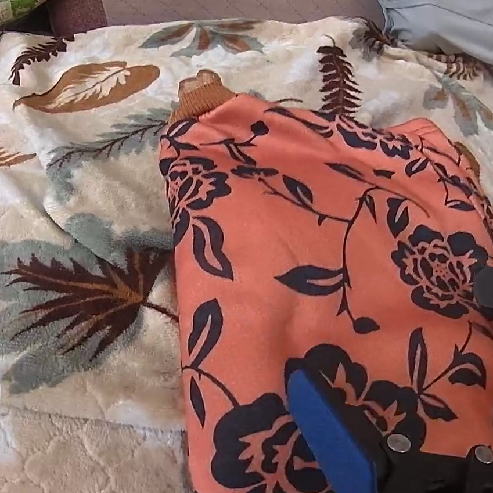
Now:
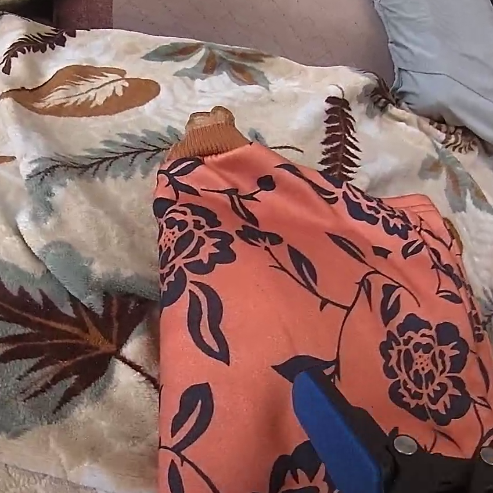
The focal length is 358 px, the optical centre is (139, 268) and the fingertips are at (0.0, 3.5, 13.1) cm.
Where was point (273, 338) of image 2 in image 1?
[274, 254]
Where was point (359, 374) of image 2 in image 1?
[373, 281]
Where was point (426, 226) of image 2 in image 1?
[428, 144]
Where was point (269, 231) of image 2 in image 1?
[265, 167]
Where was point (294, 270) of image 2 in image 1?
[289, 194]
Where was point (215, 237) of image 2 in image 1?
[211, 177]
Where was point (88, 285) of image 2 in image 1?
[110, 244]
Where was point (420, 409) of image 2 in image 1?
[452, 308]
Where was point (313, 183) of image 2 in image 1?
[306, 121]
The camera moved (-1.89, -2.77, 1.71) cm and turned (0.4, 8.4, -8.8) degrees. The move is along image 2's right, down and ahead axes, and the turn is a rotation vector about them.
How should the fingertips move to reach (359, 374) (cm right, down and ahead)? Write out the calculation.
In image 1: (373, 281)
Lens distortion: too large to triangulate
Estimated depth: about 13.8 cm
Right of the camera: about 10.2 cm
Down from the camera: about 5.0 cm
From the fingertips = (right, down, depth) - fingertips = (10.2, 5.0, 13.8) - (0.0, 3.5, 13.1) = (10.2, 1.5, 0.7) cm
Between the fingers? no
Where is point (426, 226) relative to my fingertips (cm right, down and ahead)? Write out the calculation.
In image 1: (428, 144)
Lens distortion: too large to triangulate
Estimated depth: about 20.3 cm
Right of the camera: about 21.5 cm
Down from the camera: about -3.1 cm
From the fingertips = (right, down, depth) - fingertips = (21.5, -3.1, 20.3) - (0.0, 3.5, 13.1) = (21.5, -6.6, 7.2) cm
Between the fingers? no
